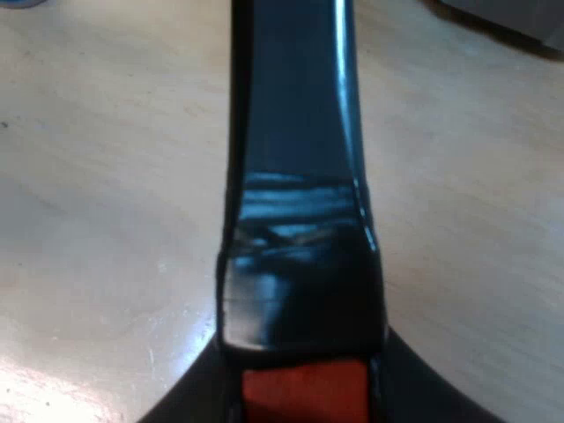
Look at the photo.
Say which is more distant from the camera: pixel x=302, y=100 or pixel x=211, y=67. pixel x=211, y=67
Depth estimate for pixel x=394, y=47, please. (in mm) 294 mm
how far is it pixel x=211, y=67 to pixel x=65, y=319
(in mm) 146 mm
